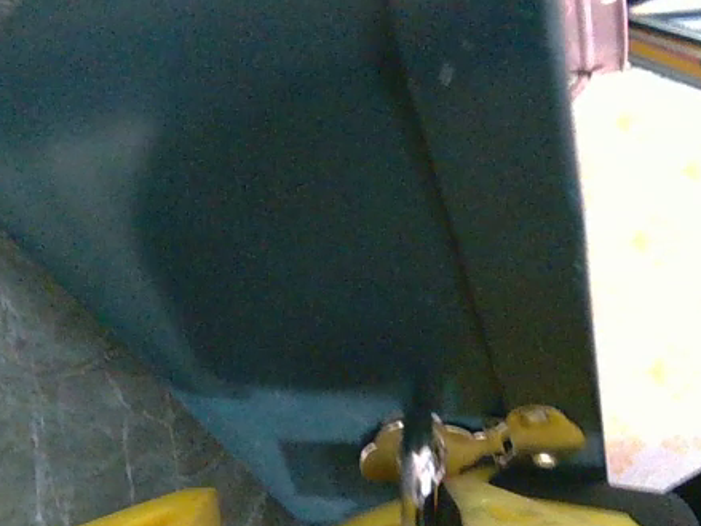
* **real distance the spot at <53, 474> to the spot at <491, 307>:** 0.08m
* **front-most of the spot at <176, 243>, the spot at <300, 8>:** the spot at <300, 8>
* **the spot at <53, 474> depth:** 0.10m
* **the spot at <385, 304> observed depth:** 0.09m
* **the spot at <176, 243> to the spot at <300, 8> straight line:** 0.04m
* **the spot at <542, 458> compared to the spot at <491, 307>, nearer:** the spot at <491, 307>
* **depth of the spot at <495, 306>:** 0.09m
